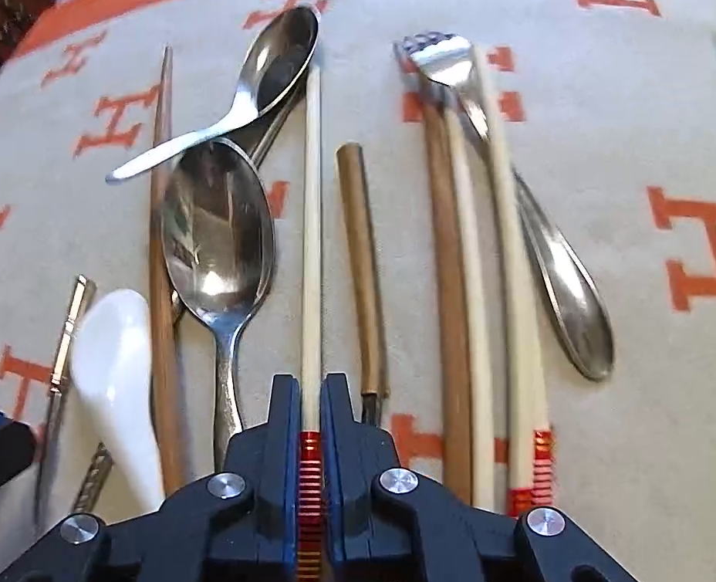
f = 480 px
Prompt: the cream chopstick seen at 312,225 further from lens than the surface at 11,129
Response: No

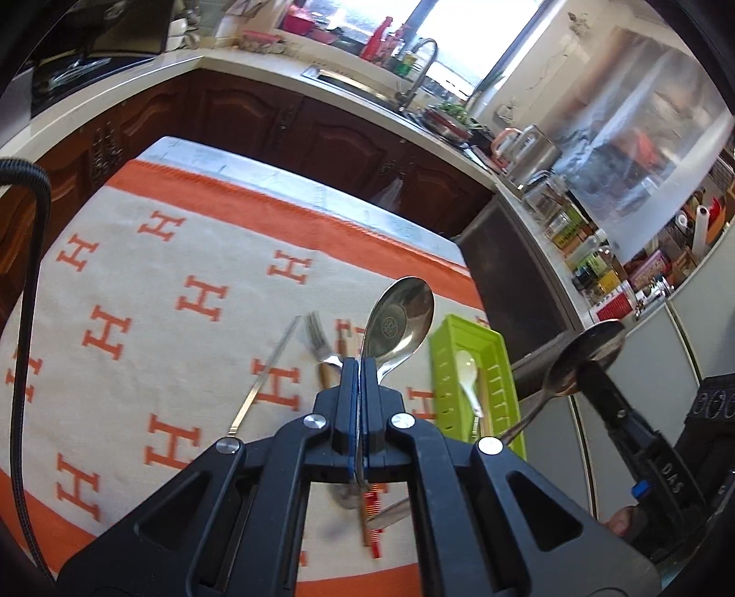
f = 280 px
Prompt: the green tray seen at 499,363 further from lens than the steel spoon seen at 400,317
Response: Yes

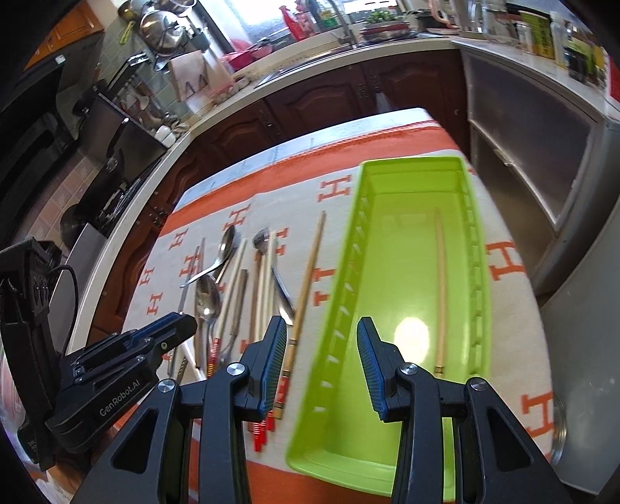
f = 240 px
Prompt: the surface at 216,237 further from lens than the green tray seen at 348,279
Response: Yes

